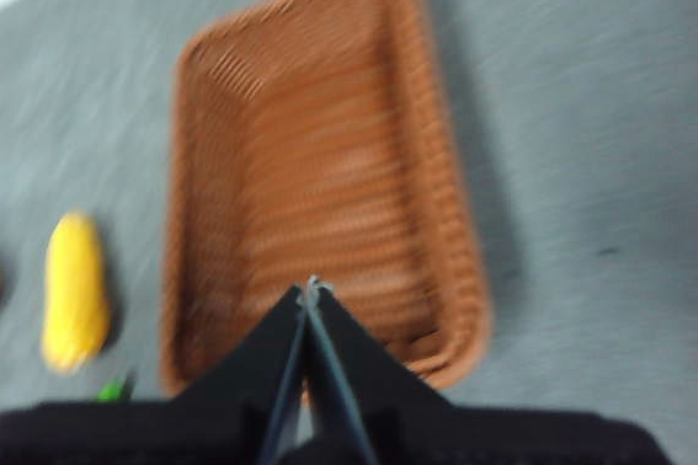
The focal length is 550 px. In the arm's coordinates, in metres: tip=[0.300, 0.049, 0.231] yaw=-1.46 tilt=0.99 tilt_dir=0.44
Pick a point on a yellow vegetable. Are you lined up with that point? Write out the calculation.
Yellow vegetable: pixel (76, 288)
Spot straight below the gripper: (487, 427)
Error right in the image ≈ -0.289 m
Error up in the image ≈ 0.112 m
Image right, in the arm's axes = (cos(yaw), sin(yaw)) = (cos(-1.46), sin(-1.46)) = (0.111, -0.994)
Image up, in the arm's axes = (-sin(yaw), cos(yaw)) = (0.994, 0.111)
Move = error right · image right + error up · image up = -0.289 · (0.111, -0.994) + 0.112 · (0.994, 0.111) = (0.079, 0.300) m
Target = tip + move = (0.300, 0.049) + (0.079, 0.300) = (0.379, 0.349) m
Distance to move = √(0.079² + 0.300²) = 0.310 m
Lined up (within 0.02 m)? 0.310 ≥ 0.02, so no
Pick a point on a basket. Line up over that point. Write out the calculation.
Basket: pixel (323, 169)
Spot straight below the gripper: (487, 427)
Error right in the image ≈ -0.083 m
Error up in the image ≈ 0.171 m
Image right, in the arm's axes = (cos(yaw), sin(yaw)) = (cos(-1.46), sin(-1.46)) = (0.111, -0.994)
Image up, in the arm's axes = (-sin(yaw), cos(yaw)) = (0.994, 0.111)
Move = error right · image right + error up · image up = -0.083 · (0.111, -0.994) + 0.171 · (0.994, 0.111) = (0.161, 0.101) m
Target = tip + move = (0.300, 0.049) + (0.161, 0.101) = (0.461, 0.150) m
Distance to move = √(0.161² + 0.101²) = 0.190 m
Lined up before moving (within 0.02 m)? 0.190 ≥ 0.02, so no
